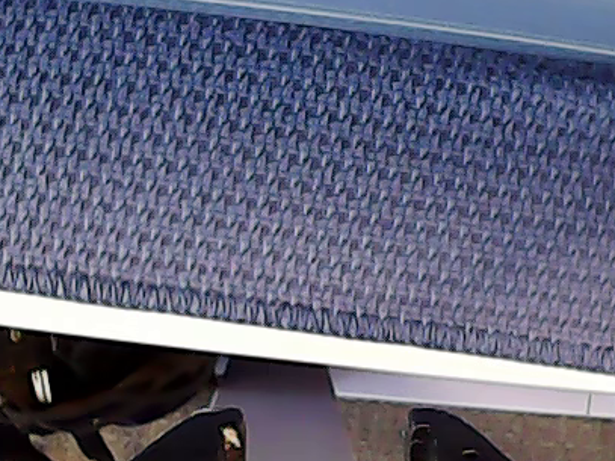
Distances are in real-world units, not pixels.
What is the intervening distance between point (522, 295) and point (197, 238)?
0.305 ft

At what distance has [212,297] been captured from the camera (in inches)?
11.05

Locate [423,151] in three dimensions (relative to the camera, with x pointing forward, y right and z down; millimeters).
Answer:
(276, 32, -22)

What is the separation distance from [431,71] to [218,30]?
6.0 cm

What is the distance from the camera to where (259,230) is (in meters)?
0.276

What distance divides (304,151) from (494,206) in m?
0.055

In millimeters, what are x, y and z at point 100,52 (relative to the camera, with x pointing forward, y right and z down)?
(270, -57, -49)

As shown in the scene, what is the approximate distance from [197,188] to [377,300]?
0.194 ft

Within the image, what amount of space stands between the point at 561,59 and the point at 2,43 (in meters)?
0.154

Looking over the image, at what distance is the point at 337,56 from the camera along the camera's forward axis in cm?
27.3

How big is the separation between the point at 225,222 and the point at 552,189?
0.092m

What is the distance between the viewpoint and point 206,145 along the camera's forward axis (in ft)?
0.896

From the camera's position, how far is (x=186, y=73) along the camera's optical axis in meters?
0.271

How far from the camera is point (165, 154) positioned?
27.3 centimetres

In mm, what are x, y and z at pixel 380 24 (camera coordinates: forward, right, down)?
(273, 20, -57)

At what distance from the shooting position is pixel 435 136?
10.84 inches

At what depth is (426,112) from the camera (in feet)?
0.901

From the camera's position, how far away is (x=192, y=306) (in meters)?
0.281
